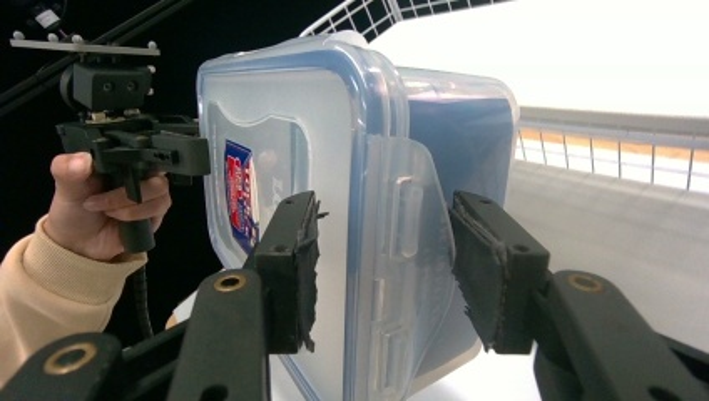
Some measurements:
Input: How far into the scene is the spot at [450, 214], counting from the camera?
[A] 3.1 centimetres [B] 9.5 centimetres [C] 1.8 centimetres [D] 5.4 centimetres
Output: B
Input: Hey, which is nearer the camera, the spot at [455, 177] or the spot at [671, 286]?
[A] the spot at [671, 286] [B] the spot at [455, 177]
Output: B
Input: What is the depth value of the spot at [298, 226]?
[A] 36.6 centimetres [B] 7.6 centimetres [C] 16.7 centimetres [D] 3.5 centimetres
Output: B
